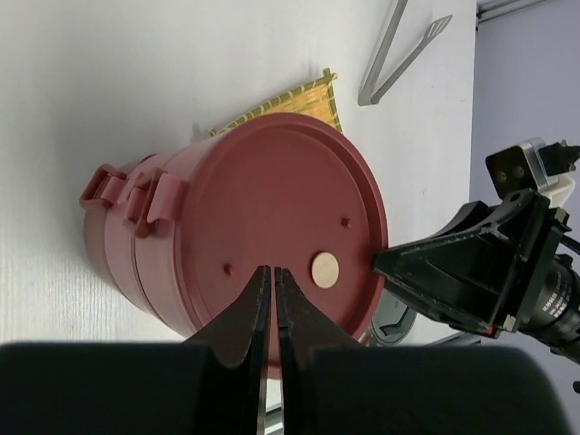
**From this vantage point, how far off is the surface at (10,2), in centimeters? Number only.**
31.6

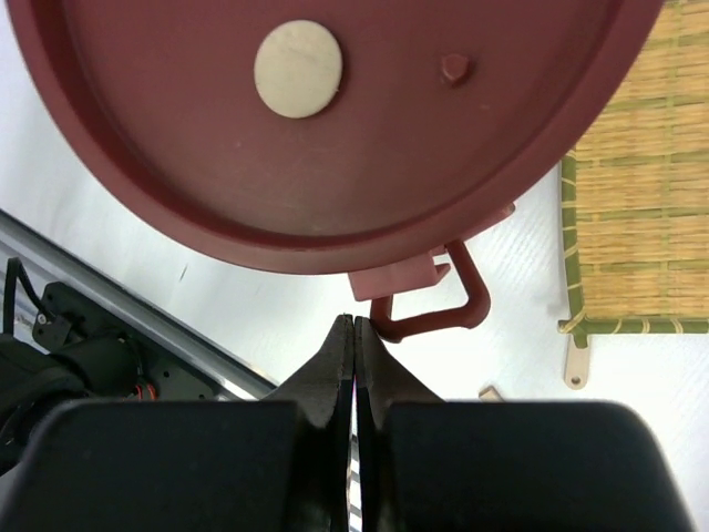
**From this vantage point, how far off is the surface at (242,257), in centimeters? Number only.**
10.3

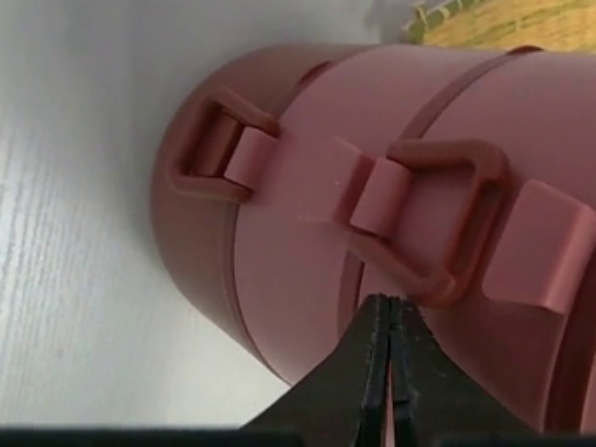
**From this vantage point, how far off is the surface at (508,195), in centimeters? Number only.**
14.6

